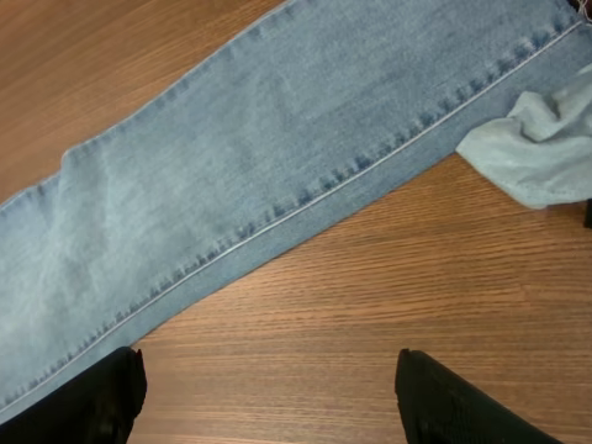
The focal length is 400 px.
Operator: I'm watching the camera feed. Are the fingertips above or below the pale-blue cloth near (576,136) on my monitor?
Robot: The fingertips appear below the pale-blue cloth near (576,136) in the picture.
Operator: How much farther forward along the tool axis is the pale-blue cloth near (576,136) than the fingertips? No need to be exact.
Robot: Something like 14 centimeters.
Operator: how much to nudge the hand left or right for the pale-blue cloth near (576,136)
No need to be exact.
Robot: Something like 16 centimeters to the right.
